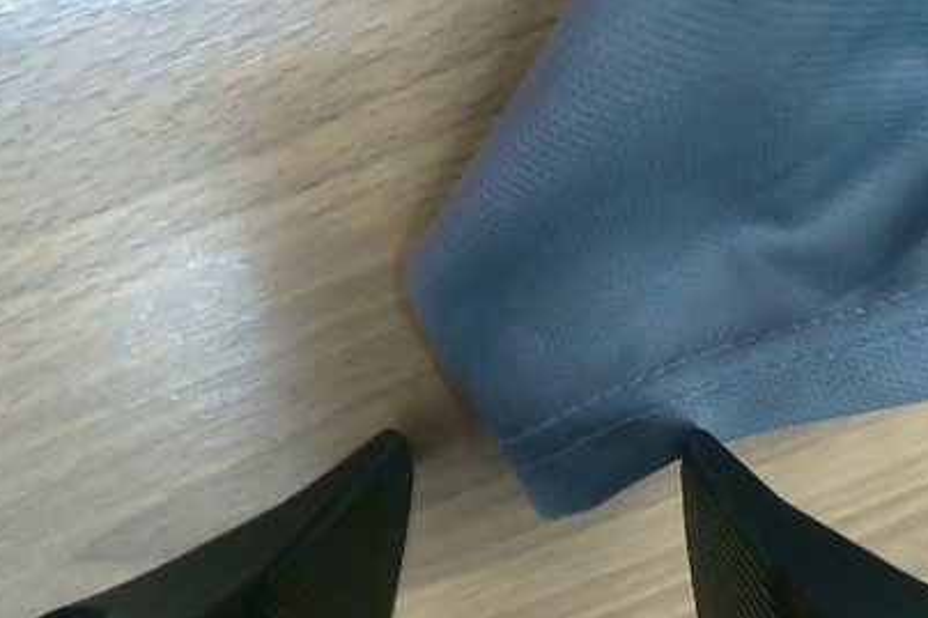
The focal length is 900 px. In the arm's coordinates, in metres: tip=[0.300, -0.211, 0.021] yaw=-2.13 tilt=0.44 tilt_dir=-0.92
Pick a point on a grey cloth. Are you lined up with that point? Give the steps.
Grey cloth: pixel (871, 109)
Where the gripper would land: (539, 450)
Error right in the picture ≈ 0.045 m
Error up in the picture ≈ 0.056 m
Picture right, in the arm's axes = (cos(yaw), sin(yaw)) = (cos(-2.13), sin(-2.13)) = (-0.531, -0.848)
Picture up, in the arm's axes = (-sin(yaw), cos(yaw)) = (0.848, -0.531)
Move = error right × picture right + error up × picture up = 0.045 × (-0.531, -0.848) + 0.056 × (0.848, -0.531) = (0.024, -0.068) m
New position = tip + move = (0.300, -0.211) + (0.024, -0.068) = (0.324, -0.279) m
Length of the move = √(0.024² + (-0.068)²) = 0.072 m
Lined up (within 0.02 m)? 0.072 ≥ 0.02, so no
